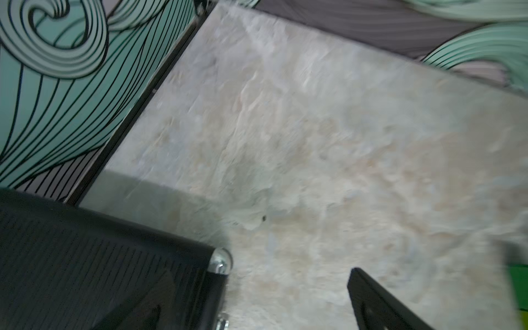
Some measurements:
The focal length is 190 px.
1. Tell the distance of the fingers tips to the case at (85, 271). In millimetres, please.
The gap is 134 millimetres.
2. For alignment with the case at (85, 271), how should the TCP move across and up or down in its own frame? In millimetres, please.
Shift 127 millimetres left and 35 millimetres down.
